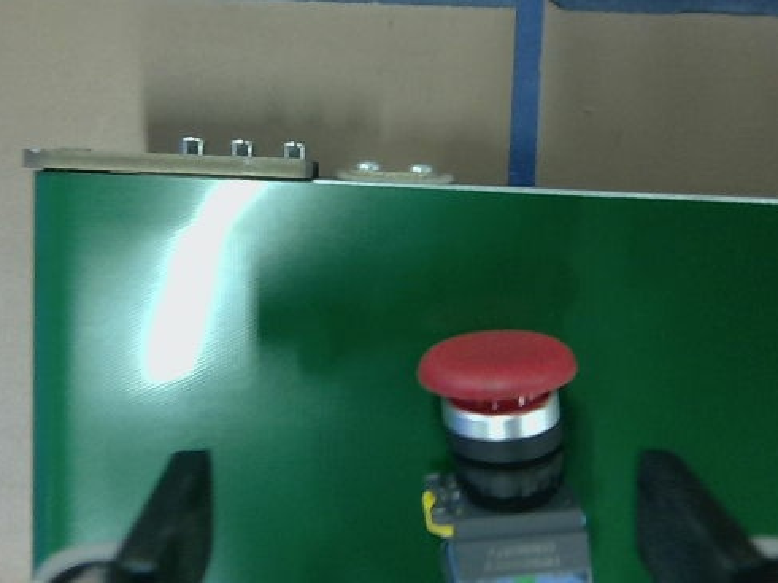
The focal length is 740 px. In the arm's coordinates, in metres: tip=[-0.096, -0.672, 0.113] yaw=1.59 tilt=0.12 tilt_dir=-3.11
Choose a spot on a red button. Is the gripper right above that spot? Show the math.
Red button: at (502, 364)
Going straight down, the gripper lands at: (420, 410)
Offset right in the picture ≈ 0.021 m
Offset up in the picture ≈ 0.015 m
Picture right, in the arm's axes = (cos(yaw), sin(yaw)) = (cos(1.59), sin(1.59)) = (-0.019, 1.000)
Picture up, in the arm's axes = (-sin(yaw), cos(yaw)) = (-1.000, -0.019)
Move = offset right · picture right + offset up · picture up = 0.021 · (-0.019, 1.000) + 0.015 · (-1.000, -0.019) = (-0.015, 0.021) m
New position = tip + move = (-0.096, -0.672) + (-0.015, 0.021) = (-0.111, -0.651) m
Distance to move = √((-0.015)² + 0.021²) = 0.026 m
Lined up (within 0.02 m)? 0.026 ≥ 0.02, so no
